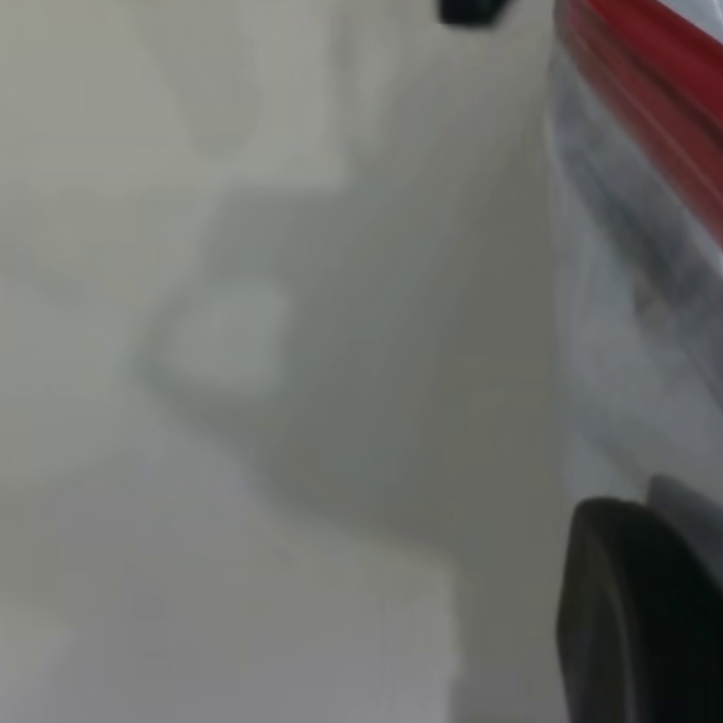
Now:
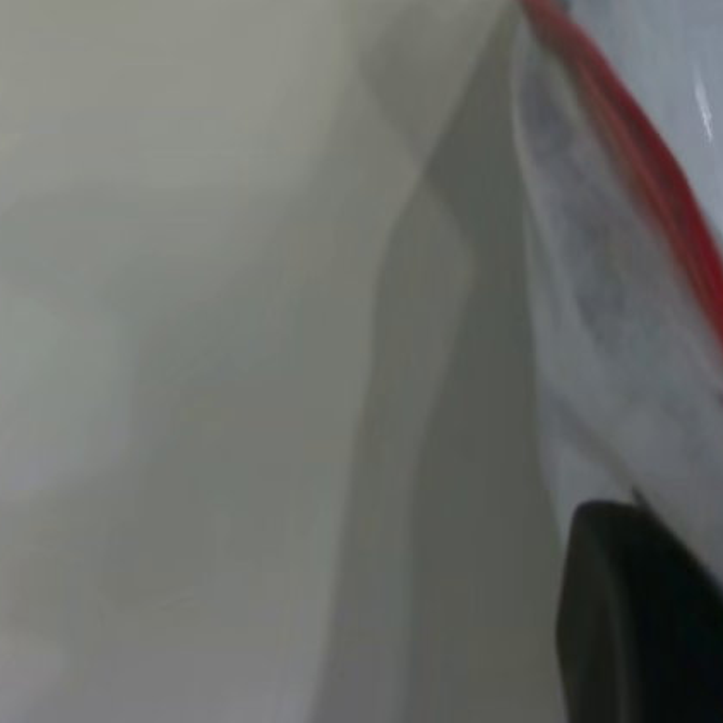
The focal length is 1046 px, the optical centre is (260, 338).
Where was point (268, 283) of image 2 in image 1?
[168, 606]
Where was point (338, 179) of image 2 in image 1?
[209, 441]
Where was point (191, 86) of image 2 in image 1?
[20, 380]
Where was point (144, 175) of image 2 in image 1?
out of view
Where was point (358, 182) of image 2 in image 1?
[232, 437]
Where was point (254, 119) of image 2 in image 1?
[99, 396]
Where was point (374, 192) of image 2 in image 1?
[252, 445]
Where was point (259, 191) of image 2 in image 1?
[128, 487]
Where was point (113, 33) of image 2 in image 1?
out of view
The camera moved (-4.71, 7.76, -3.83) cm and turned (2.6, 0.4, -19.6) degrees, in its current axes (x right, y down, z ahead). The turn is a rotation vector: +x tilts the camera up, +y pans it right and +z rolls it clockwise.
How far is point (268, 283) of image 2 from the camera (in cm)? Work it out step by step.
Match in image 1: (168, 606)
Lens distortion: small
Corrected for the turn = (168, 606) rotated by (-2.6, -0.4, 19.6) degrees = (66, 608)
Disparity in y = 608 − 283 = 325 px
Pixels from centre = 608 − 338 = 270 px
Depth = (focal length × move down − pixels from centre × move ahead) / disparity = (1046 × 7.76 − 270 × (-3.83)) / 325 = (8116.96 − (-1034.1)) / 325 = 9151.06 / 325 = 28.2 cm
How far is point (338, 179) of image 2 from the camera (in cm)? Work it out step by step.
Match in image 1: (209, 441)
Lens distortion: small
Corrected for the turn = (209, 441) rotated by (-2.6, -0.4, 19.6) degrees = (162, 464)
Disparity in y = 464 − 179 = 285 px
Pixels from centre = 464 − 338 = 126 px
Depth = (focal length × move down − pixels from centre × move ahead) / disparity = (1046 × 7.76 − 126 × (-3.83)) / 285 = (8116.96 − (-482.58)) / 285 = 8599.54 / 285 = 30.2 cm
